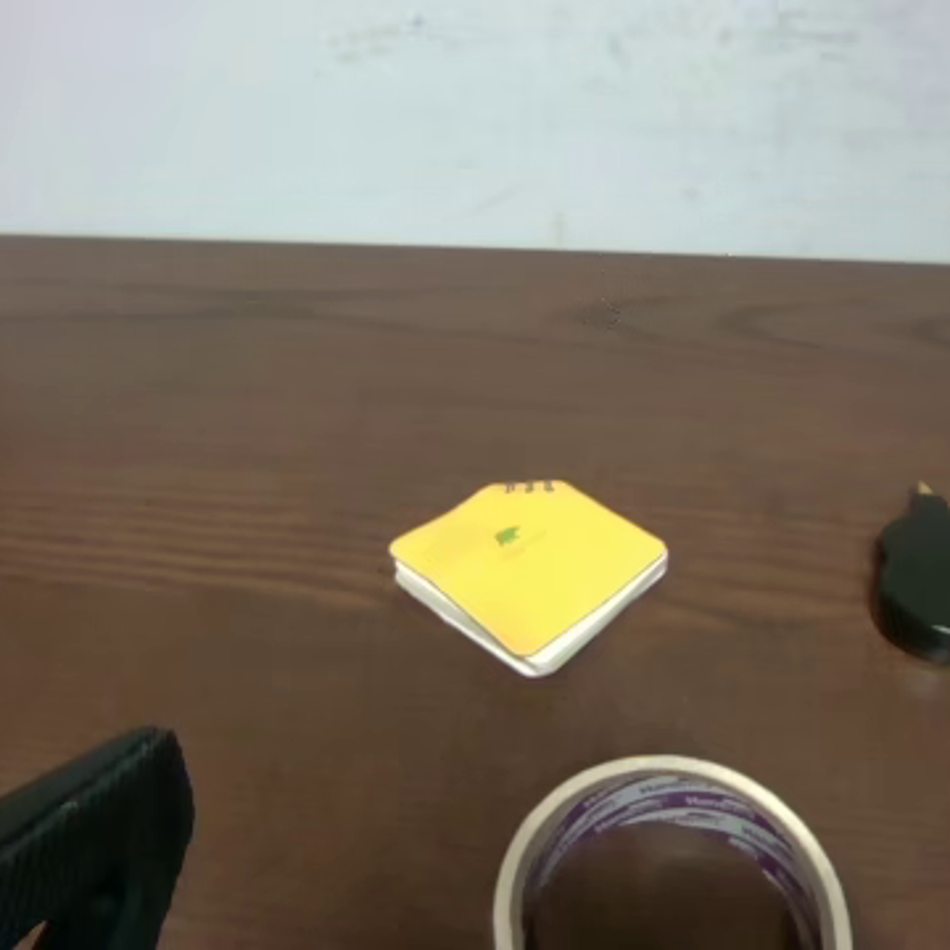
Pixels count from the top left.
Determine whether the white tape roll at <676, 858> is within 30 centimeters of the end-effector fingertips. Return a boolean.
True
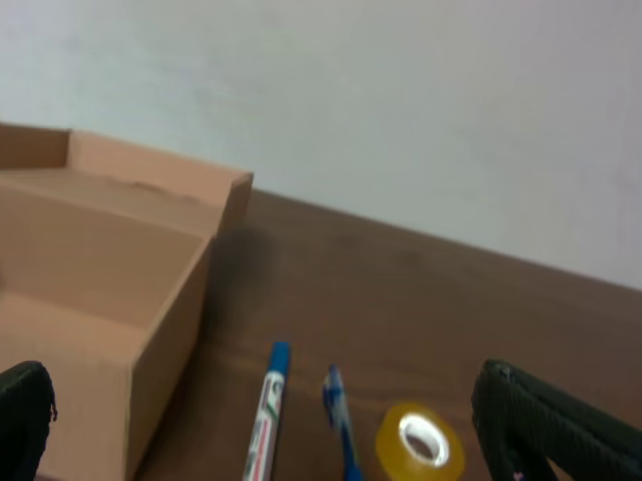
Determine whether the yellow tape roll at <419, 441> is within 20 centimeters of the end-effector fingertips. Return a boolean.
False
